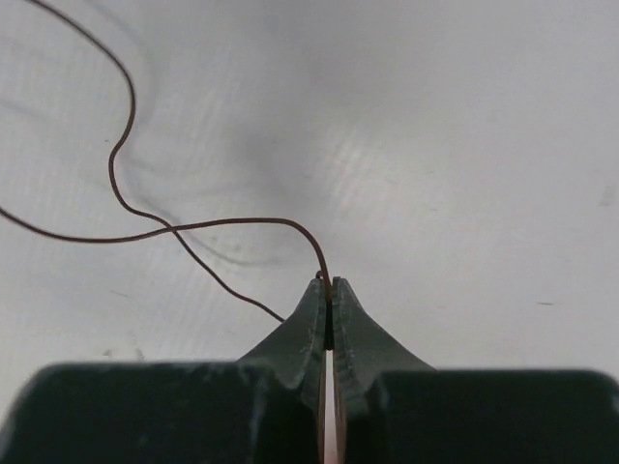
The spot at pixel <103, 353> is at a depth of 22.0 cm.
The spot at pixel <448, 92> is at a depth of 18.7 cm.
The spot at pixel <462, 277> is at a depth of 22.2 cm.
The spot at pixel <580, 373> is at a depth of 3.2 cm.
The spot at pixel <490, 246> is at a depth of 21.7 cm.
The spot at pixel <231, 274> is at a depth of 21.0 cm.
